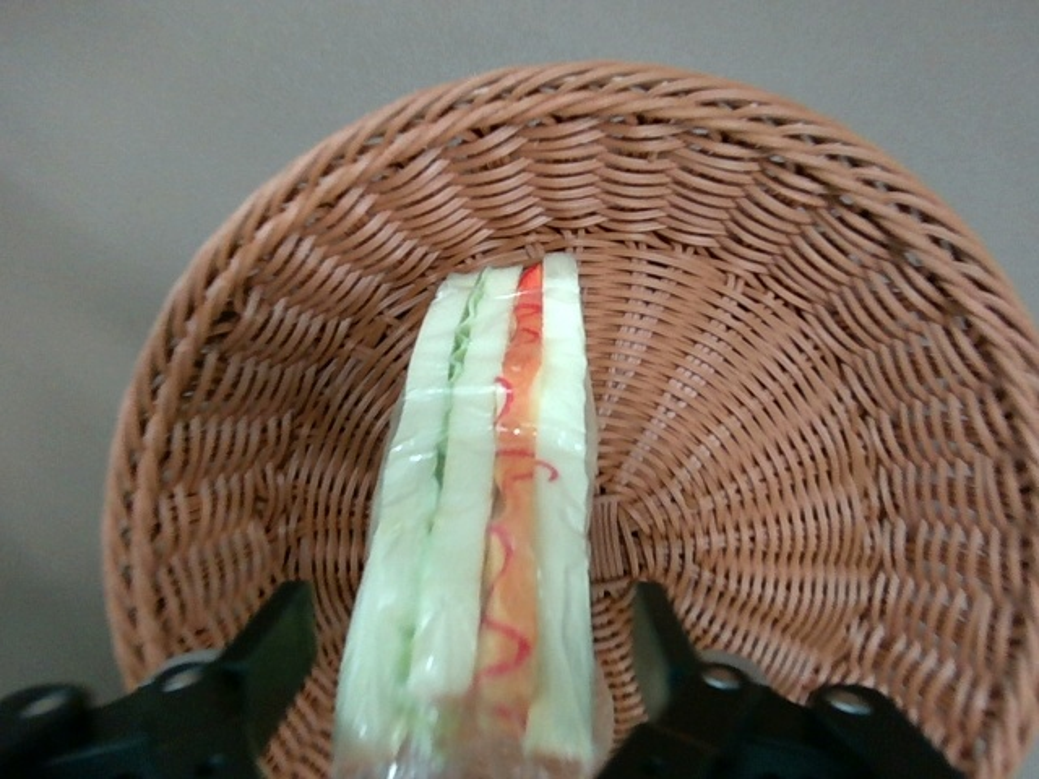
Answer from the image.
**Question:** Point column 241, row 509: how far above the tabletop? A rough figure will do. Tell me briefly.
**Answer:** It's 25 mm up.

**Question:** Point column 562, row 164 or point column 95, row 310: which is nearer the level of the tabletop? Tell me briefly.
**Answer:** It's point column 95, row 310.

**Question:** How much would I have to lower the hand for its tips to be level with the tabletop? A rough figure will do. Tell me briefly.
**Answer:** I'd estimate 83 mm.

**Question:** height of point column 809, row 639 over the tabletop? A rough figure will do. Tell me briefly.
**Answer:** It's 18 mm up.

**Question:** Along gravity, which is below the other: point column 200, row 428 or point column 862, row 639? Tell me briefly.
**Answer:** Point column 862, row 639 is lower.

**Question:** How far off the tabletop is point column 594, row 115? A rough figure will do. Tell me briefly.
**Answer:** Its height is 51 mm.

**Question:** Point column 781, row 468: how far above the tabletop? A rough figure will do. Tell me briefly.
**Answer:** Its height is 16 mm.

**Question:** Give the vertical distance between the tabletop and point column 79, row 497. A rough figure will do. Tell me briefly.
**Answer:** It's 0 mm up.

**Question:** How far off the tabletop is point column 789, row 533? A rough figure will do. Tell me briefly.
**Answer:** Its height is 17 mm.

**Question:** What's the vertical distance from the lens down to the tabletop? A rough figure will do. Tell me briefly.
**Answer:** It's 238 mm up.

